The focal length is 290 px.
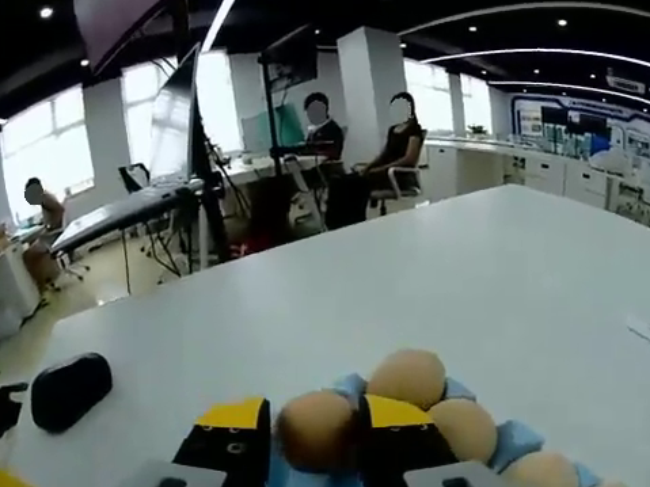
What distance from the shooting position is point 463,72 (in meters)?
5.36

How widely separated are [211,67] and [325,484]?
15.970 feet

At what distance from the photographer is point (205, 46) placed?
10.612 feet

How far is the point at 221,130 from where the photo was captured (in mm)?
3986

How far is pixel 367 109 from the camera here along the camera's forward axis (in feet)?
12.73

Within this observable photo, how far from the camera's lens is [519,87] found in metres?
5.17

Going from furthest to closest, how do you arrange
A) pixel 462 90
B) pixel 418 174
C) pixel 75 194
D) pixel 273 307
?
1. pixel 462 90
2. pixel 75 194
3. pixel 418 174
4. pixel 273 307

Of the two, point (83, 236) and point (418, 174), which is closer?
point (83, 236)

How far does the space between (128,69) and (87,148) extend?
136.1cm

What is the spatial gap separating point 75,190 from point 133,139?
1.23m

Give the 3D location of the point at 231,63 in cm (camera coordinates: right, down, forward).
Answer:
(-145.3, -293.7, 377.4)

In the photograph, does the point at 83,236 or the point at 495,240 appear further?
the point at 495,240

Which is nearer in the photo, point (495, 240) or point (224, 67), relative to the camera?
point (495, 240)

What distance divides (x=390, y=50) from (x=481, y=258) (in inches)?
179.02

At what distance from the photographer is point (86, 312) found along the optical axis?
29.8 cm

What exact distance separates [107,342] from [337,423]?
0.927 ft

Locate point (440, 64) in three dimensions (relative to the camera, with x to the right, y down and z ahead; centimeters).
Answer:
(254.0, -396.6, 503.4)

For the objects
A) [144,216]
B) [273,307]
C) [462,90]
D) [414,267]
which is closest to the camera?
[273,307]

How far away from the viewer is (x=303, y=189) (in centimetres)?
201.5

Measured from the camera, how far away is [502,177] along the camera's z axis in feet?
10.16

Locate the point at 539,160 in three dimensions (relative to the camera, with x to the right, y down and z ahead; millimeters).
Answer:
(1872, -760, 1919)

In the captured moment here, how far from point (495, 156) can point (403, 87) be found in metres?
1.94

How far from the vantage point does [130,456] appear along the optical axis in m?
0.12
